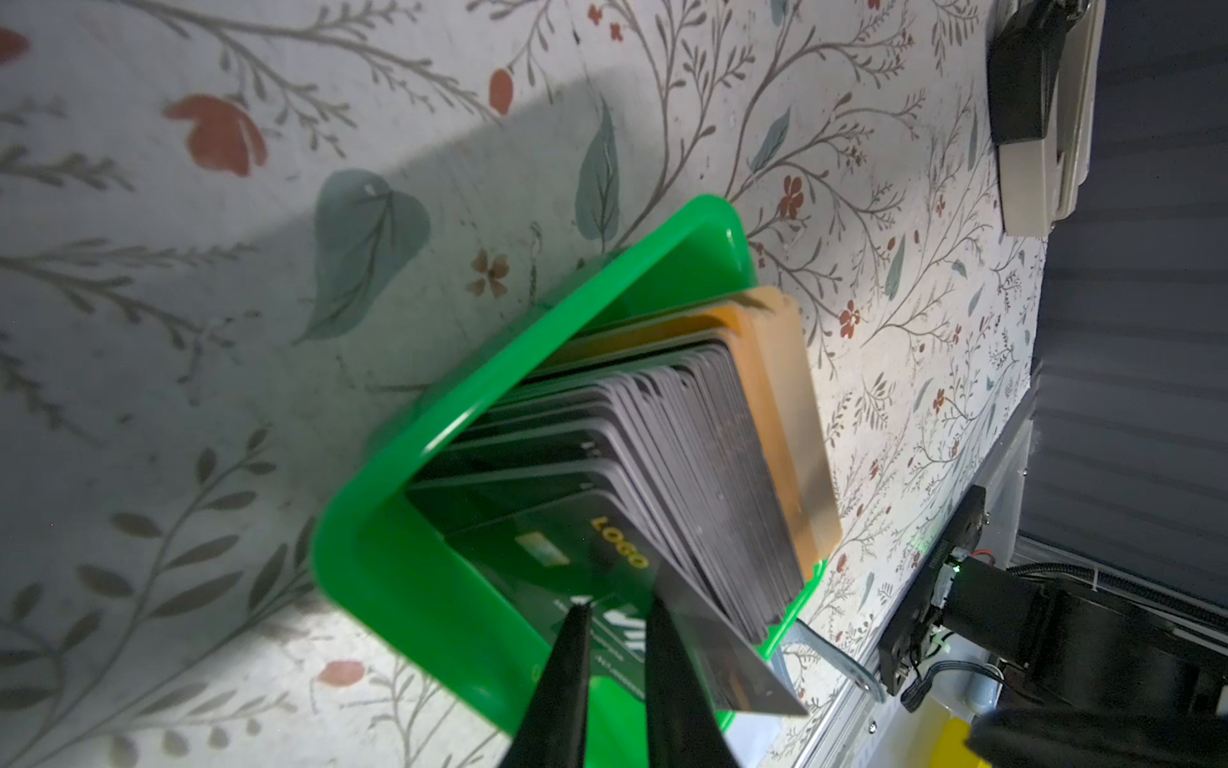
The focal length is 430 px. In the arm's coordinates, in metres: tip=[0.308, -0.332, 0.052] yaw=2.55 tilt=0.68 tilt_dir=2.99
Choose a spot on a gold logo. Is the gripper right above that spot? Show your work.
Gold logo: pixel (620, 543)
Where the gripper would land: (610, 634)
Gap right in the picture ≈ -0.004 m
Gap up in the picture ≈ 0.025 m
Picture right, in the arm's axes = (cos(yaw), sin(yaw)) = (cos(2.55), sin(2.55)) = (-0.830, 0.558)
Picture up, in the arm's axes = (-sin(yaw), cos(yaw)) = (-0.558, -0.830)
Move = gap right × picture right + gap up × picture up = -0.004 × (-0.830, 0.558) + 0.025 × (-0.558, -0.830) = (-0.011, -0.023) m
New position = tip + move = (0.308, -0.332) + (-0.011, -0.023) = (0.297, -0.355) m
Distance to move = √((-0.011)² + (-0.023)²) = 0.025 m
Lined up (within 0.02 m)? 0.025 ≥ 0.02, so no
